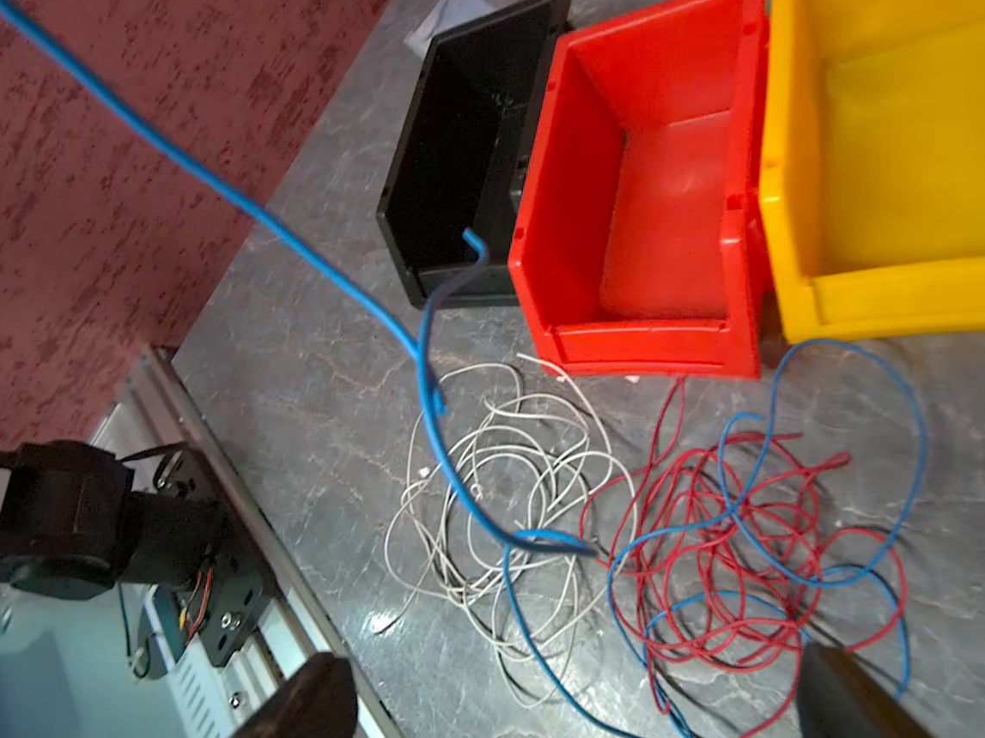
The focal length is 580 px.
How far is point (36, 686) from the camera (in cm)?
55.0
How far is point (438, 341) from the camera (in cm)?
42.7
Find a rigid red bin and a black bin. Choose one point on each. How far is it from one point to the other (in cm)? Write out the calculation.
Rigid red bin: at (638, 251), depth ≈ 35.7 cm
Black bin: at (454, 183), depth ≈ 42.8 cm
Gap in the image plane ≈ 14.0 cm
Depth gap = 42.8 − 35.7 = 7.1 cm
Total distance = √(gap in the image plane² + depth gap²) = √(14.0² + 7.1²) = 15.7 cm
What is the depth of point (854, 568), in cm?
24.5
